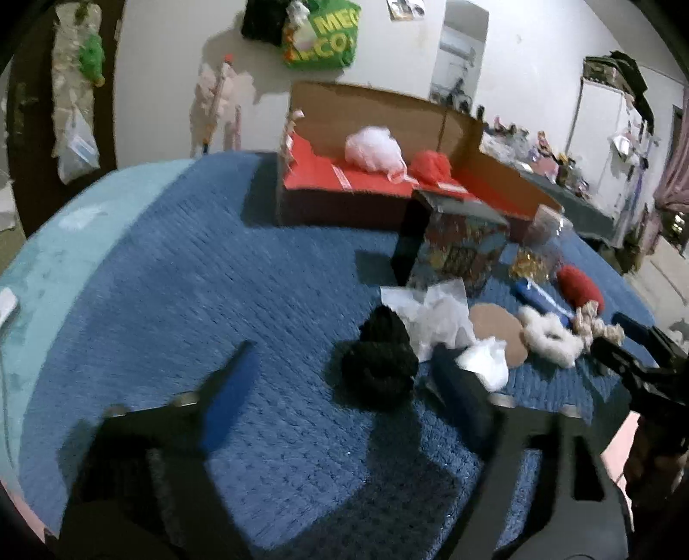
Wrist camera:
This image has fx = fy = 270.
> camera to the spot at (394, 495) distance pls
Give it in cm.
8 centimetres
> camera to the spot at (227, 450) distance pls
Give it in cm.
8 centimetres
> camera to the spot at (382, 449) distance pls
Give it in cm.
9 centimetres
> camera to the spot at (308, 463) distance pls
Give it in cm.
9 centimetres
> camera to the spot at (147, 419) distance pls
Give it in cm.
5 centimetres
